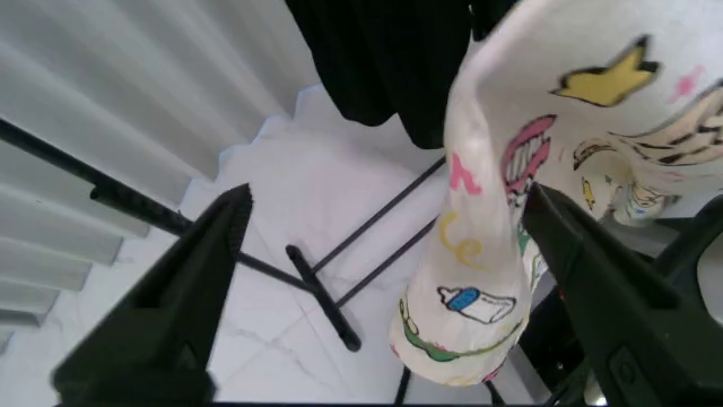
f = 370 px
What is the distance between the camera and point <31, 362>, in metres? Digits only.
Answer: 1.408
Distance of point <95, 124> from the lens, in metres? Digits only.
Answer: 1.159
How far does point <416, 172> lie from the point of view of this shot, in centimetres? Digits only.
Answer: 120.6
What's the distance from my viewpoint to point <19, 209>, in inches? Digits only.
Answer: 46.4
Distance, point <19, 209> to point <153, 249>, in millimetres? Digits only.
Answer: 428
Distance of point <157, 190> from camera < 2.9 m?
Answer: yes
